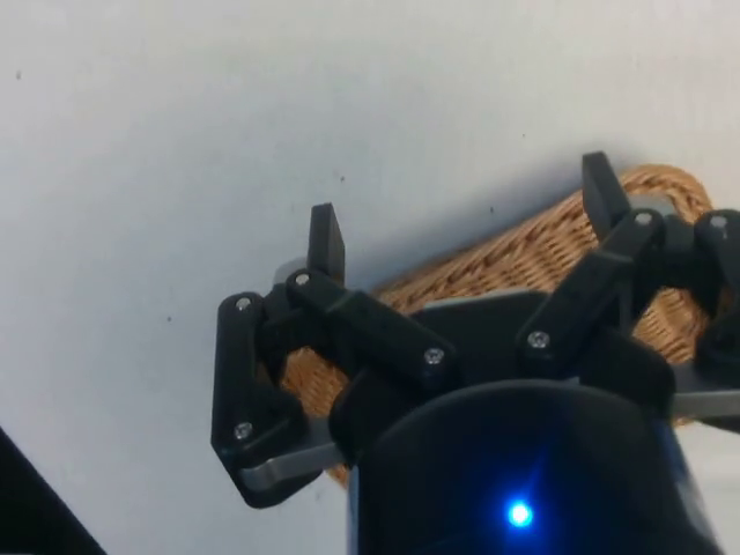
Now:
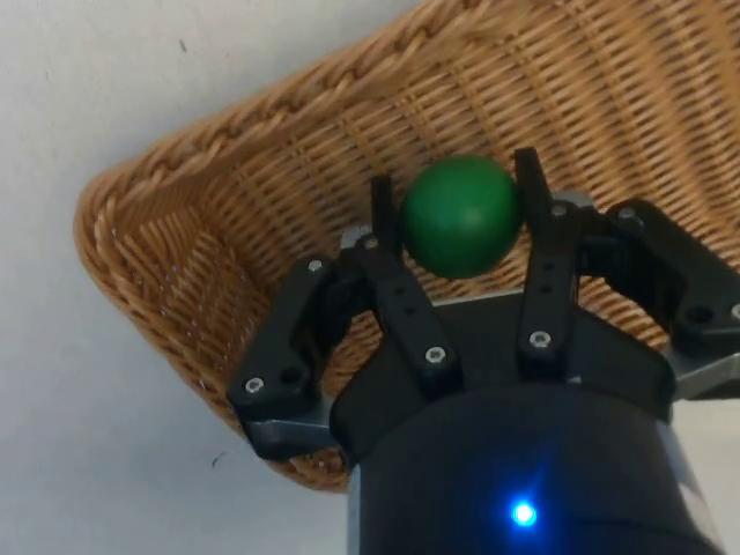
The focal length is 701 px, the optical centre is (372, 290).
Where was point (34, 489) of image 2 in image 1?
[201, 512]
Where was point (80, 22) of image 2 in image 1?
[257, 251]
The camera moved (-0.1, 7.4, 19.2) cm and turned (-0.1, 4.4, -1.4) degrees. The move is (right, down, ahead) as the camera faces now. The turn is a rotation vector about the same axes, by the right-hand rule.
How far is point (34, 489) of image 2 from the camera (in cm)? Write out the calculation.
Same point in image 1: (201, 512)
Lens distortion: small
With the camera's turn undone = (201, 512) rotated by (0.1, -4.4, 1.4) degrees = (137, 511)
Disparity in x = 137 - 34 = 103 px
Pixels from centre = 137 - 372 = -235 px
Depth = (focal length · move right - pixels from centre · move ahead) / disparity = (701 · (-0.1) - (-235) · 19.2) / 103 = (-70.1 - (-4512)) / 103 = 4441.9 / 103 = 43.1 cm
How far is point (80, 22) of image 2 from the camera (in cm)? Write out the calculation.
Same point in image 1: (257, 251)
Lens distortion: small
With the camera's turn undone = (257, 251) rotated by (0.1, -4.4, 1.4) degrees = (202, 246)
Disparity in y = 246 - 22 = 224 px
Pixels from centre = 246 - 290 = -44 px
Depth = (focal length · move down - pixels from centre · move ahead) / disparity = (701 · 7.4 - (-44) · 19.2) / 224 = (5187.4 - (-844.8)) / 224 = 6032.2 / 224 = 26.9 cm
